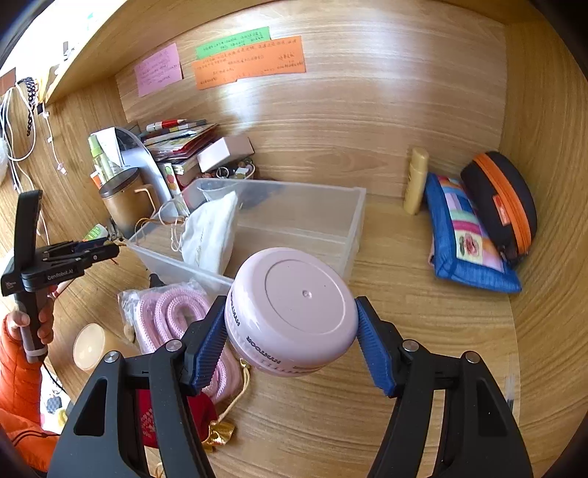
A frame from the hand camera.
the spot at 437,154 camera distance = 28.2 cm.
the spot at 245,421 minus the spot at 182,363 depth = 8.2 cm.
true distance the spot at 245,421 to the spot at 182,363 = 13.7 cm.
shallower of the spot at 329,83 and the spot at 296,416 = The spot at 296,416.
the spot at 449,218 distance from viewpoint = 21.4 cm.
the spot at 301,433 depth estimate = 13.9 cm.
the spot at 329,83 / the spot at 296,416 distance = 40.5 cm.
spatial distance the spot at 449,218 to the spot at 301,433 = 26.4 cm.
